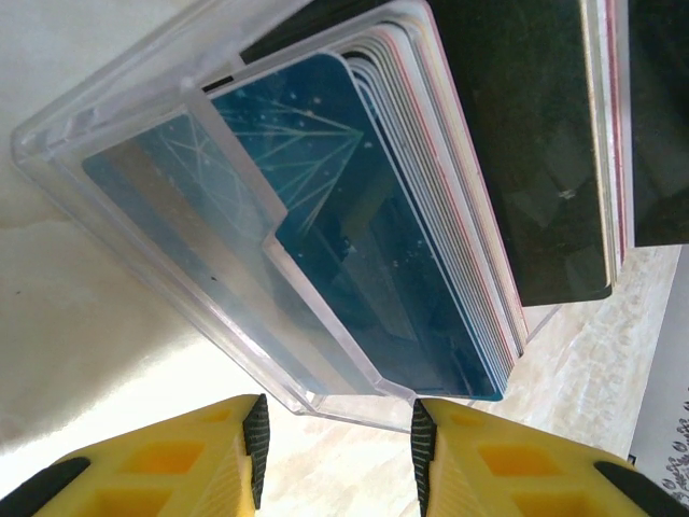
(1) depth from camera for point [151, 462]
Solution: 6.9 centimeters
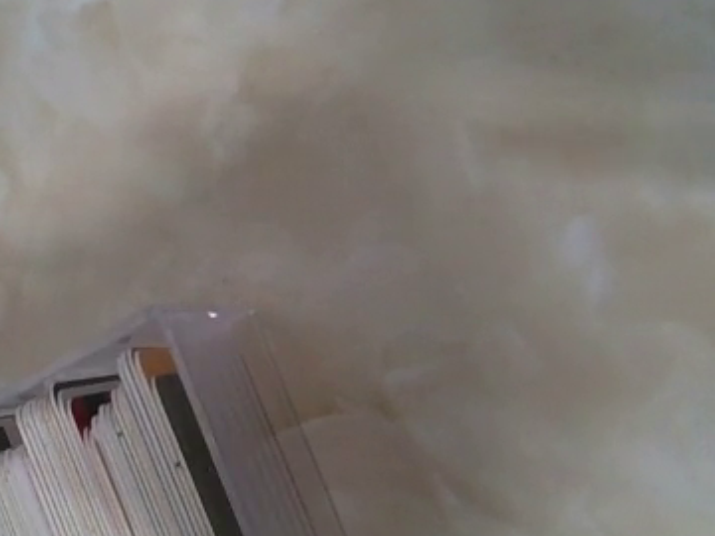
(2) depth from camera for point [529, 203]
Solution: 15.9 centimeters
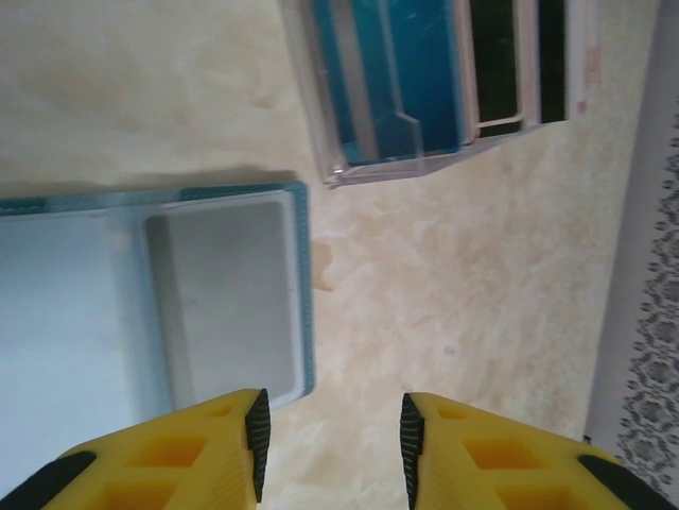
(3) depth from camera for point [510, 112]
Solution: 18.9 centimeters
